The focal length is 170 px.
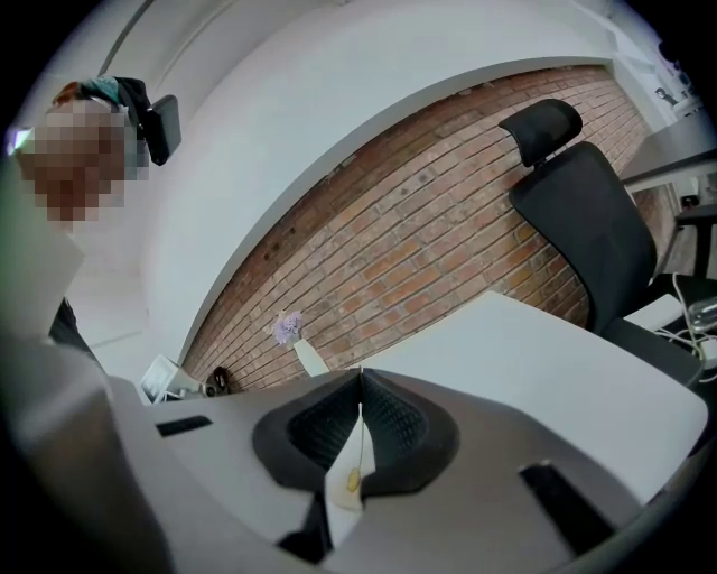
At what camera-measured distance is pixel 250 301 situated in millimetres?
860

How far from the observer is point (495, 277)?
1.683 ft

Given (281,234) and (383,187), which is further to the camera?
(281,234)

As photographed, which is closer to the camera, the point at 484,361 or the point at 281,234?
the point at 484,361

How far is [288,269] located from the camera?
0.752 meters

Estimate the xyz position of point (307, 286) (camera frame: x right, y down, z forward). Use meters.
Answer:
(-0.232, -0.006, 0.734)

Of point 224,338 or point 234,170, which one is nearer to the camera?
point 234,170

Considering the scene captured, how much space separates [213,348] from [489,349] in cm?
171.4

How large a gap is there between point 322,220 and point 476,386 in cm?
72.7

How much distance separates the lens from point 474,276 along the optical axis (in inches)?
21.08

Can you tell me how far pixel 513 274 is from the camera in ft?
1.610

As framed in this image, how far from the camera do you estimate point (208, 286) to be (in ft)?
2.465

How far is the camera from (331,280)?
69.6 cm

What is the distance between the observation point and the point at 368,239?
0.628m

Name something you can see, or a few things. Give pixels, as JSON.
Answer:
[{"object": "black office chair", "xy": [582, 219]}, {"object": "spoon", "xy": [354, 479]}]

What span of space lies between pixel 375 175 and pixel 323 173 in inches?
8.02

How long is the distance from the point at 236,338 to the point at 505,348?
1319mm

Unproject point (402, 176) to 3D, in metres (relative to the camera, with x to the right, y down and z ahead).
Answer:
(0.162, -0.417, 0.558)
